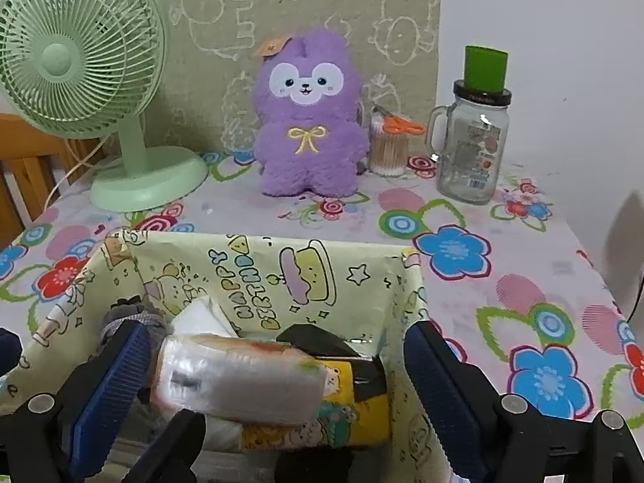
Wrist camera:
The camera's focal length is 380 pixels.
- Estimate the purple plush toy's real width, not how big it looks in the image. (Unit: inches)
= 4.7
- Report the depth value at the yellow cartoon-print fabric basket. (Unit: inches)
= 9.0
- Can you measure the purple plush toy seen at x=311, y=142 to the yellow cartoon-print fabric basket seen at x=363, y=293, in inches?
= 9.7
